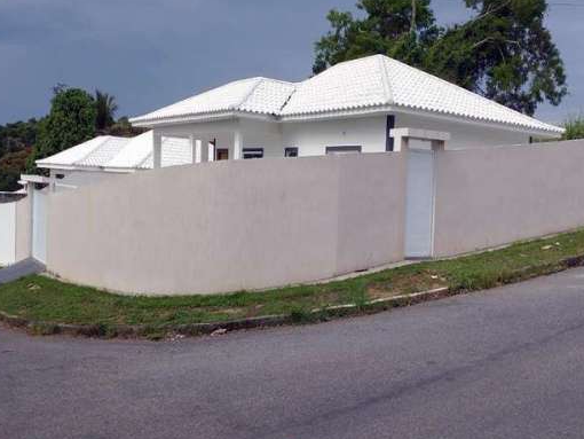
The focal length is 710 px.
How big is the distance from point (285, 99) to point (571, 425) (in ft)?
46.9

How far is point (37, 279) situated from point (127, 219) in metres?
4.12

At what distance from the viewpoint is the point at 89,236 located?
13.9m

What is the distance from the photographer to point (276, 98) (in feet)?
60.7

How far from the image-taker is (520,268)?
11101 millimetres

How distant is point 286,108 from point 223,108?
1.57m

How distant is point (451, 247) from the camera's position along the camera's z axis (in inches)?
502

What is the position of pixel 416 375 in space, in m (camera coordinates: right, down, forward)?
(1.16, 1.46, 6.66)

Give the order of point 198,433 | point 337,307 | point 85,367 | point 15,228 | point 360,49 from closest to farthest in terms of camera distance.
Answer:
point 198,433 → point 85,367 → point 337,307 → point 15,228 → point 360,49

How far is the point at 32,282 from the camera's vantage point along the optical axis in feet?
49.4

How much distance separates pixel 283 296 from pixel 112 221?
4.25 meters

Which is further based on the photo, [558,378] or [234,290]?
[234,290]

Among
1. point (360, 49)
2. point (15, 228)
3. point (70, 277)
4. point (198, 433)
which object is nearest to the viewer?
point (198, 433)

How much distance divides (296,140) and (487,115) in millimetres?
4660

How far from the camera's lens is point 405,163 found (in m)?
12.2

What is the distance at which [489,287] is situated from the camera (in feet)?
34.6

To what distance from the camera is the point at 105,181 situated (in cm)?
1345

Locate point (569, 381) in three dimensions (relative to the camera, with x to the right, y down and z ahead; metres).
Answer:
(2.46, 1.43, 6.28)

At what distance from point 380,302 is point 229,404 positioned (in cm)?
395

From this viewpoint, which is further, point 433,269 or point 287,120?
point 287,120

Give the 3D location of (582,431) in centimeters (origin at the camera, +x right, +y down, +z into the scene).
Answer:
(211, 154, 516)

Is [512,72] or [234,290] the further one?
[512,72]

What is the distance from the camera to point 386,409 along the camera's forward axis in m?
5.78
